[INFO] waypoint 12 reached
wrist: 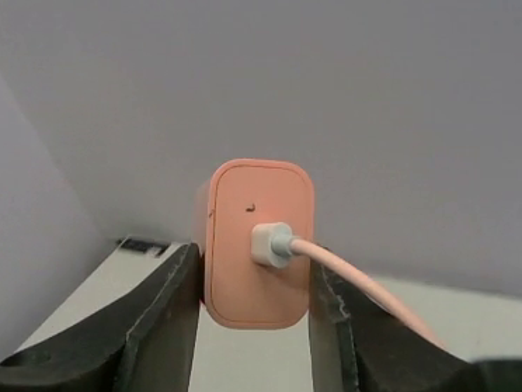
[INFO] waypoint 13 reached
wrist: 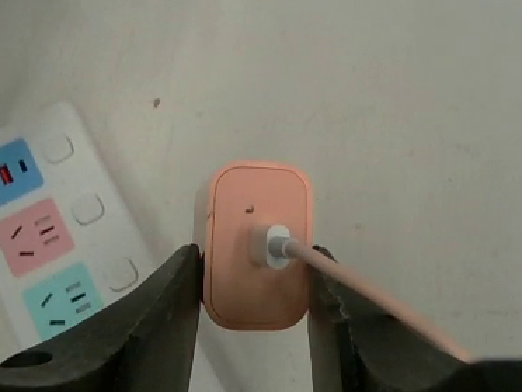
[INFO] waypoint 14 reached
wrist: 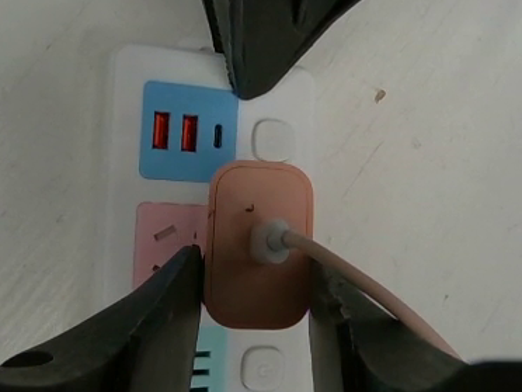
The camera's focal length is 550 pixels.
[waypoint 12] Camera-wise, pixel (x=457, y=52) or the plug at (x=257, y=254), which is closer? plug at (x=257, y=254)
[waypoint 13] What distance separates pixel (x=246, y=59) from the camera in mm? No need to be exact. 379
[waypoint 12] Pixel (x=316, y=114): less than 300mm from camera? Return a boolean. false
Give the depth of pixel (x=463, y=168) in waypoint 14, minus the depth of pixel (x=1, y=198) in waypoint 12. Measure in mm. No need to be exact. -619
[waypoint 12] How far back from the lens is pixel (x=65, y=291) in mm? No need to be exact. 991
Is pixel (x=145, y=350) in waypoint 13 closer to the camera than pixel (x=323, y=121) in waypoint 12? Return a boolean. true
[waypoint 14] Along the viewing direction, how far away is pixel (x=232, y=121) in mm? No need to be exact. 196
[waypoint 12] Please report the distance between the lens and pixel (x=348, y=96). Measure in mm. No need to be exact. 580
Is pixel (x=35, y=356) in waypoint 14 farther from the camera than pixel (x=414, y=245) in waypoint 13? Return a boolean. false
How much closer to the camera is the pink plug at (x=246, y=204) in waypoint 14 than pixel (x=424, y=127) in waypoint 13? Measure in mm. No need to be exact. 224
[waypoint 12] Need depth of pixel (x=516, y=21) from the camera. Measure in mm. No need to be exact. 444
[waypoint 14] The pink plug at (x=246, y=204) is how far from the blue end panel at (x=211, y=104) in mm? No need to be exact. 67
